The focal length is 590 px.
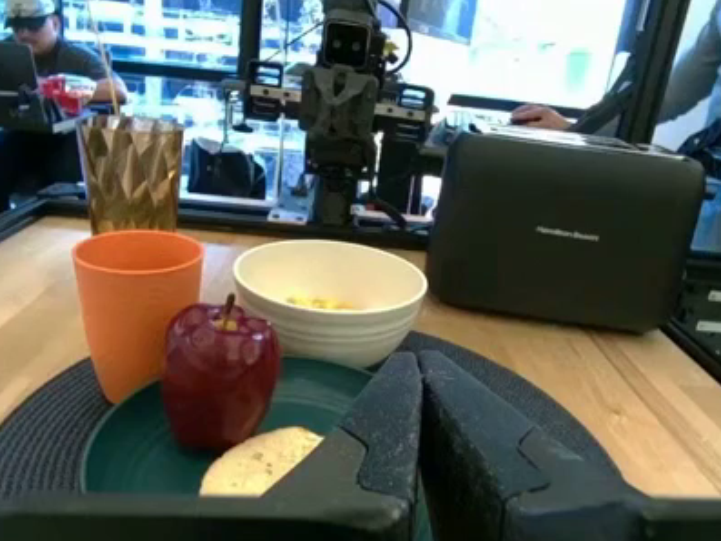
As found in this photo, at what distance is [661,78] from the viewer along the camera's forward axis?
702 millimetres

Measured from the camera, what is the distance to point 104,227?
1.811ft

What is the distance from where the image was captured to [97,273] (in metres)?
0.331

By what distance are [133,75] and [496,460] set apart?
11.834 ft

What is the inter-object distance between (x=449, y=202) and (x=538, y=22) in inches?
127.68

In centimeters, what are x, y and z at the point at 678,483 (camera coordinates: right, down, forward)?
(20.5, 13.8, 37.7)

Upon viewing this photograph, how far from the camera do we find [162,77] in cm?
325.9

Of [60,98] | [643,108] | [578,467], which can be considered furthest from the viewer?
[60,98]

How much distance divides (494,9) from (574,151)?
10.375ft

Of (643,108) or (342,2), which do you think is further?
(643,108)

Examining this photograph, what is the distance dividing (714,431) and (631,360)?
10.5 centimetres

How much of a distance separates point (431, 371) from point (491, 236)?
48.4cm

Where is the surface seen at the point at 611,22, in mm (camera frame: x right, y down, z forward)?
(1450, -1435, 3388)

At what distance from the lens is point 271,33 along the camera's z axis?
1.319 meters

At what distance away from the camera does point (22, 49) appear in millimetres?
2022

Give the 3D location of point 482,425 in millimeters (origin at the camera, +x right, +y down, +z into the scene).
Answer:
(15, 20, 75)

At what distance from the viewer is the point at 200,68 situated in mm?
3264

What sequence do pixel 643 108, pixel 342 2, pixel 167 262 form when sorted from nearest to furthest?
pixel 167 262
pixel 342 2
pixel 643 108

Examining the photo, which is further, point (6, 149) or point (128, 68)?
point (128, 68)

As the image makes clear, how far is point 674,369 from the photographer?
1.740 ft

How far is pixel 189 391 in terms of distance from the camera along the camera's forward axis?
0.958 ft

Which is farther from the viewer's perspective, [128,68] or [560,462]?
[128,68]

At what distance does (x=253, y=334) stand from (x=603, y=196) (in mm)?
377
